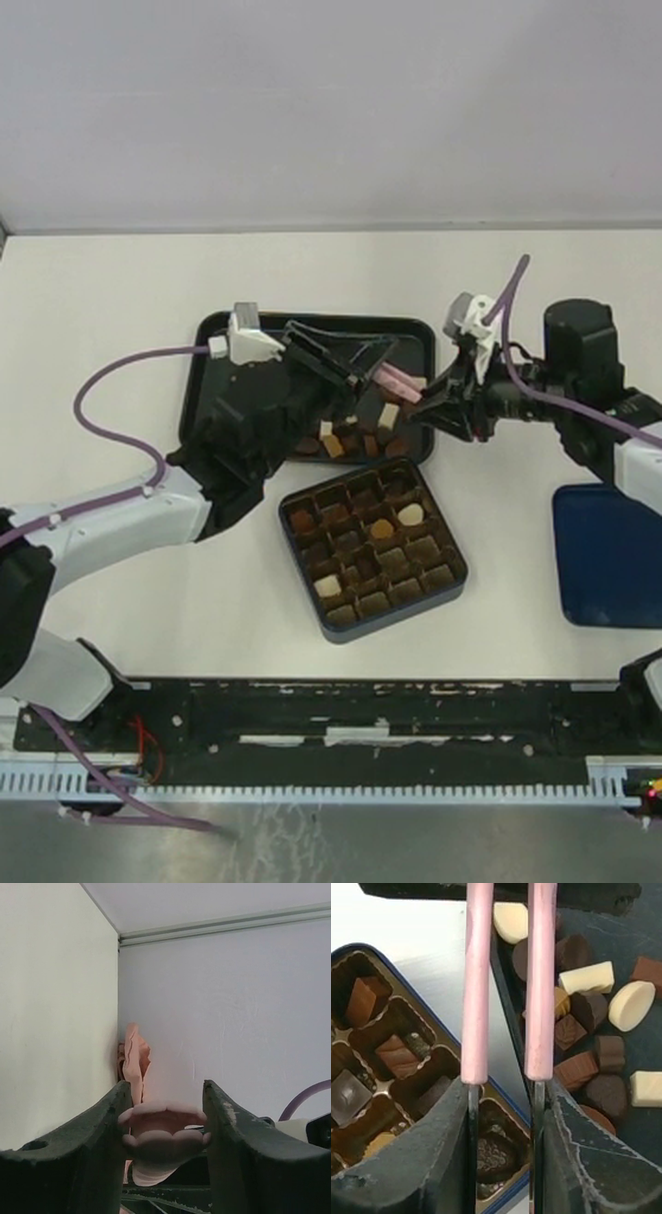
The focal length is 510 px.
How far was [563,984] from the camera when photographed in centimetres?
34.2

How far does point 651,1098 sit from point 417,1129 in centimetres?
23.9

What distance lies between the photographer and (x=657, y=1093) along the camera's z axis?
1.028 feet

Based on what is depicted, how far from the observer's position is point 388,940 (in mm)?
387

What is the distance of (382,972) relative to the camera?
1.041ft

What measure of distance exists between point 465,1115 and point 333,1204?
0.237ft

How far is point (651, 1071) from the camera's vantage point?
0.333 meters

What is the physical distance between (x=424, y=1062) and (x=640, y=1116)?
0.139 meters

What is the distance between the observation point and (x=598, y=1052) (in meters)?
0.319

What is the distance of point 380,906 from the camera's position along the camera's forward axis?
39.9 cm

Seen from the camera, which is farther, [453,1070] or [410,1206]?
[453,1070]

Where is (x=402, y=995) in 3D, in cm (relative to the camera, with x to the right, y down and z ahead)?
(-5.6, -3.2, 30.9)

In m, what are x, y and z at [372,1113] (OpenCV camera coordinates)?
(-0.073, 0.038, 0.305)

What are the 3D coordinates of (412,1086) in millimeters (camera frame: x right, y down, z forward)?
(-50, 23, 312)

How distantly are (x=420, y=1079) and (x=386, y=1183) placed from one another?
242 millimetres

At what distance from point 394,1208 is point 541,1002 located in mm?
82

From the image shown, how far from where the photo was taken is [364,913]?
39.7 centimetres

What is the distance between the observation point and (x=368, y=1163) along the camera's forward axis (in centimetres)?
8.6

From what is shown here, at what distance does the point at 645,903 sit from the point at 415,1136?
33.3cm
